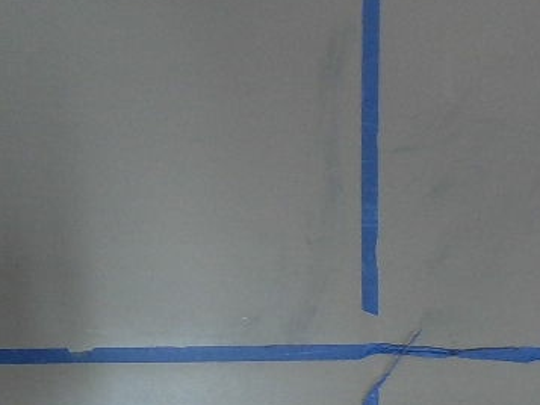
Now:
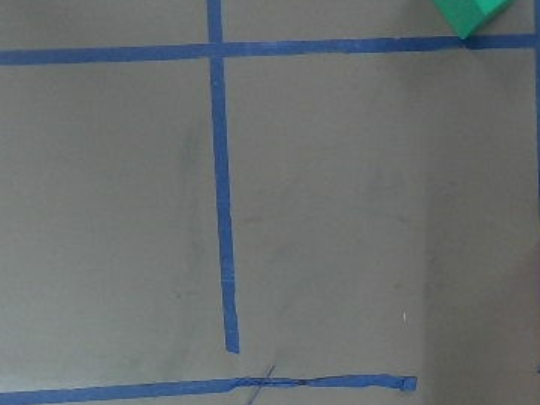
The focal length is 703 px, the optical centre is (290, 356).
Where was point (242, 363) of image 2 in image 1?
[381, 326]
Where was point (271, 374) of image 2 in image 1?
[415, 340]
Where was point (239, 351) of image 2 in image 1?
[378, 311]
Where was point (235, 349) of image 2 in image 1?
[373, 309]
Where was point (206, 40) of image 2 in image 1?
out of view
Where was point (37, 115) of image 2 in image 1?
[149, 17]
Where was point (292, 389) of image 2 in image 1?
[439, 360]
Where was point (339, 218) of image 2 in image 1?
[514, 150]
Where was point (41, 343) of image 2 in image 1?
[148, 293]
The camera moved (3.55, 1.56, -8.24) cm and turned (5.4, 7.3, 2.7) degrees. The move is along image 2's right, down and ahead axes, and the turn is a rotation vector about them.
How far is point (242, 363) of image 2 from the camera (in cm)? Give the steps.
Match in image 1: (381, 326)
Lens distortion: small
With the camera's turn undone = (381, 326) rotated by (-5.4, -7.3, -2.7) degrees = (291, 390)
Shift in x = 291 - 242 = 49 px
Pixels from centre = 291 - 290 = 1 px
Depth = (focal length * move right - pixels from centre * move ahead) / shift = (703 * 3.55 - 1 * (-8.24)) / 49 = (2495.65 - (-8.24)) / 49 = 2503.89 / 49 = 51.1 cm
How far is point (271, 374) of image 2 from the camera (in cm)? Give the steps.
Match in image 1: (415, 340)
Lens distortion: small
With the camera's turn undone = (415, 340) rotated by (-5.4, -7.3, -2.7) degrees = (325, 402)
Shift in x = 325 - 271 = 54 px
Pixels from centre = 325 - 290 = 35 px
Depth = (focal length * move right - pixels from centre * move ahead) / shift = (703 * 3.55 - 35 * (-8.24)) / 54 = (2495.65 - (-288.4)) / 54 = 2784.05 / 54 = 51.6 cm
